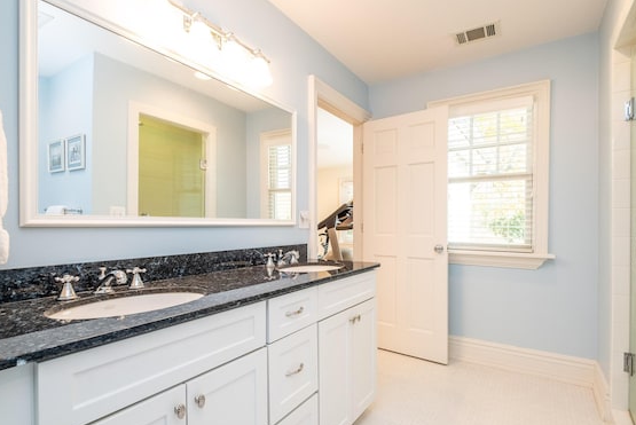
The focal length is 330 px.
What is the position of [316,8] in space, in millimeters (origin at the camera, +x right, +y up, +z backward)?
(1, 1293, -2153)

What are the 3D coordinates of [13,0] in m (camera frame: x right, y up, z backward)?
(-0.94, 0.65, -1.10)

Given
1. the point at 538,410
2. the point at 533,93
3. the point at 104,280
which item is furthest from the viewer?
the point at 533,93

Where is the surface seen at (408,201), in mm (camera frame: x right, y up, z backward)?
(798, 96, -2838)

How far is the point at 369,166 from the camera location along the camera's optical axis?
3.08 meters

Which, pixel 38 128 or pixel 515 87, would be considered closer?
pixel 38 128

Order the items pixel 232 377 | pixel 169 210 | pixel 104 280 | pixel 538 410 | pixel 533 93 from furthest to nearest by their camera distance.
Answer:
1. pixel 533 93
2. pixel 538 410
3. pixel 169 210
4. pixel 104 280
5. pixel 232 377

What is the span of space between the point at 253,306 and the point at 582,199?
8.11 feet

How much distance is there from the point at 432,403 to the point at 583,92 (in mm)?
2425

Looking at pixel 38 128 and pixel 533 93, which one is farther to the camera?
pixel 533 93

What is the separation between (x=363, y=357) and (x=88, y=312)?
1346mm

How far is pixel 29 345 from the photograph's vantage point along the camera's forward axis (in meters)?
0.66

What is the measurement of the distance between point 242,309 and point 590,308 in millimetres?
2521

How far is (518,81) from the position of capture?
8.36ft

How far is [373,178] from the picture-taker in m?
3.06

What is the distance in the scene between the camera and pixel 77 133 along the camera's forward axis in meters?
1.22

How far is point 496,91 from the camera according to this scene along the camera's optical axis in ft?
8.58

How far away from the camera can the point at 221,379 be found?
1.01 meters

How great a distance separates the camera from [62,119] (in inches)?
46.8

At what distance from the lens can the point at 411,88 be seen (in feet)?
9.99

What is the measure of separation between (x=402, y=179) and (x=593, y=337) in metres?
1.83

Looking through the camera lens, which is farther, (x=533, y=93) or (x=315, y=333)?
(x=533, y=93)

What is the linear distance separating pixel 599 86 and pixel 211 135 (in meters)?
2.59
